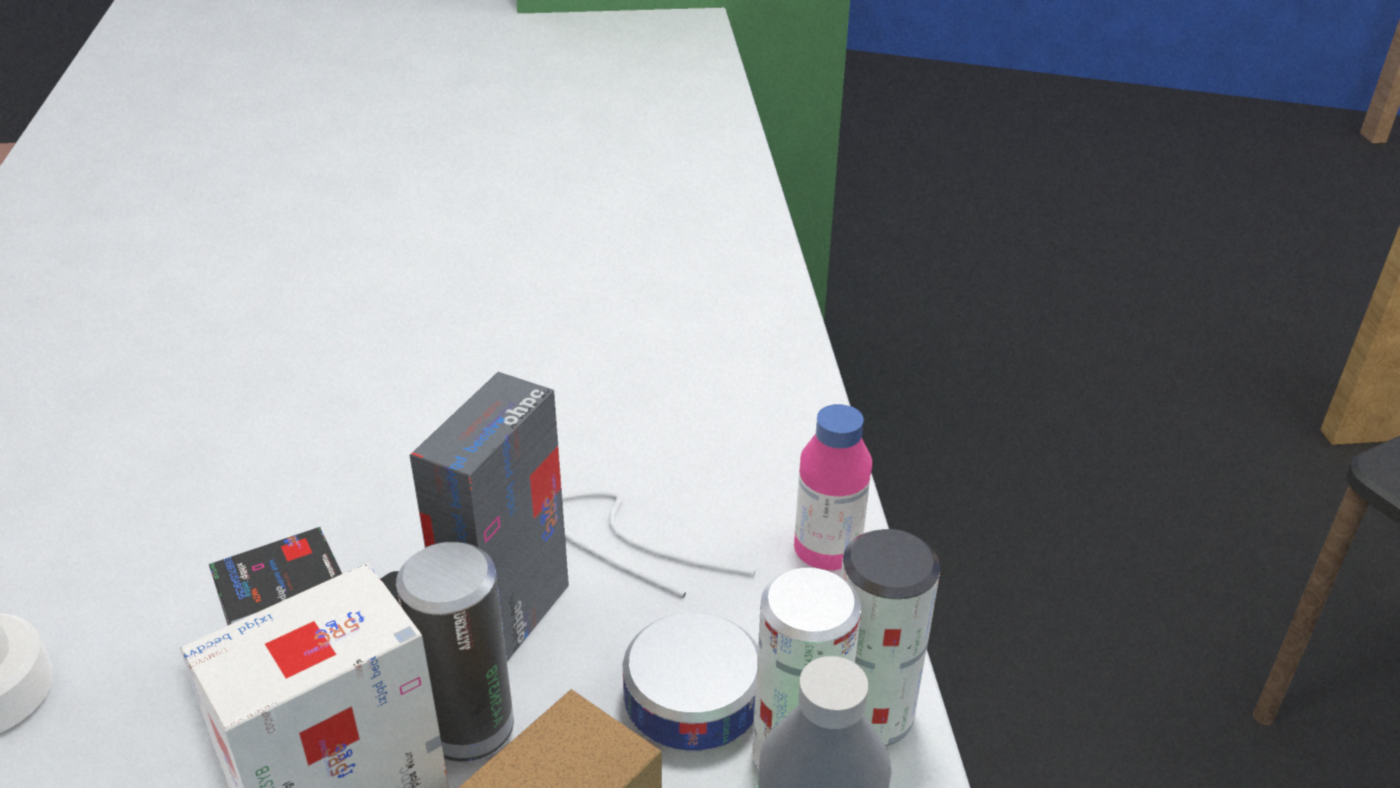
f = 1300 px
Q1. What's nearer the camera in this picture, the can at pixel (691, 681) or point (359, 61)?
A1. the can at pixel (691, 681)

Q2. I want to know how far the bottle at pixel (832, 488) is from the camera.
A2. 33.1 inches

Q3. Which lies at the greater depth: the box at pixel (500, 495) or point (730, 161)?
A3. point (730, 161)

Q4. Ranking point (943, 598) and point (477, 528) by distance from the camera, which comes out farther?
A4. point (943, 598)

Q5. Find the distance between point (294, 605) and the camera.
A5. 25.2 inches

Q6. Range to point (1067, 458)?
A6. 89.3 inches

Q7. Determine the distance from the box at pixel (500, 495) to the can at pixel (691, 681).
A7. 6.2 inches

